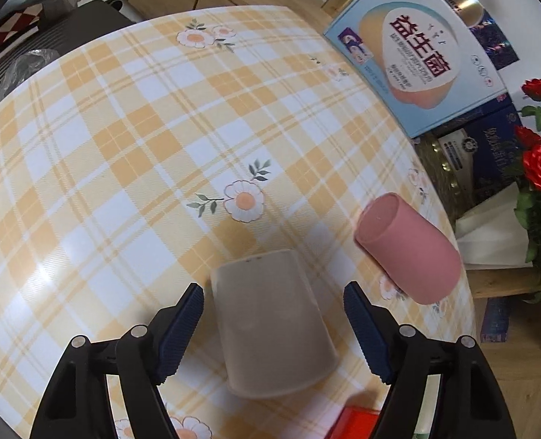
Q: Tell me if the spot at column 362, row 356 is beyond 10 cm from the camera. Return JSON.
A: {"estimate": true}
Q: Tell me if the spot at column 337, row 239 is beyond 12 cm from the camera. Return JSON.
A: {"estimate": true}
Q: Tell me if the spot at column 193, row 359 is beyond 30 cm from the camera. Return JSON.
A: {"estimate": false}
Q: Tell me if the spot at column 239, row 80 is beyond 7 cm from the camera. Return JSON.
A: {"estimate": true}
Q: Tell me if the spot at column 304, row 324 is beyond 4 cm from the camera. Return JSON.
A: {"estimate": true}
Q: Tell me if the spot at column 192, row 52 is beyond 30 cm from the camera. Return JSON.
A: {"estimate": false}
